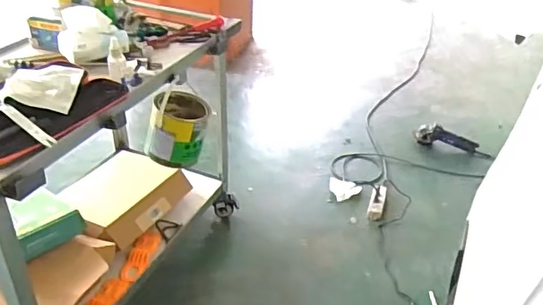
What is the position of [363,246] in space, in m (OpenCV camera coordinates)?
(0.328, 0.334, 1.859)

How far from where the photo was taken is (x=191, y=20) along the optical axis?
1.632 meters

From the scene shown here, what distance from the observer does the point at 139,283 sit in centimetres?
155.7

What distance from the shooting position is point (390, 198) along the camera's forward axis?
79.47 inches

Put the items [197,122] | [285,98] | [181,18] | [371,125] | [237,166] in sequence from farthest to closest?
[285,98] > [371,125] > [237,166] > [181,18] > [197,122]

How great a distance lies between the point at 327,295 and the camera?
5.448 ft

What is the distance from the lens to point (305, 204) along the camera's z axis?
6.680ft

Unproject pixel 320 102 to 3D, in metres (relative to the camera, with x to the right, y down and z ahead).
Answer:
(0.273, -0.278, 2.909)

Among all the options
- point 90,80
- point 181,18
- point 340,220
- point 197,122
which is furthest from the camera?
point 340,220

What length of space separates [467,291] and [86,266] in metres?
1.023

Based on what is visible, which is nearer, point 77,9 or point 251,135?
point 77,9

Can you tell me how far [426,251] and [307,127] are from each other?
106.2 centimetres

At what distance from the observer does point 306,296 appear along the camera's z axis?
1.654 meters

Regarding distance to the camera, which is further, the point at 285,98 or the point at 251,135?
the point at 285,98

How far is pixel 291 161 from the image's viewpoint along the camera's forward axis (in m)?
2.346

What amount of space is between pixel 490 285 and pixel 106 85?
38.81 inches

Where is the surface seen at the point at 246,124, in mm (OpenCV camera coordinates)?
(-127, -146, 2690)

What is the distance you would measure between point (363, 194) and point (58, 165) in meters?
1.205

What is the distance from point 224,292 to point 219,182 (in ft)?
1.366

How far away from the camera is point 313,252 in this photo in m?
1.835

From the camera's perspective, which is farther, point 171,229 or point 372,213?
point 372,213

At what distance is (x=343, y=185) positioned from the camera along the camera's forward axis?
2.120 meters

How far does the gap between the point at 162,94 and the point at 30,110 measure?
1.189ft
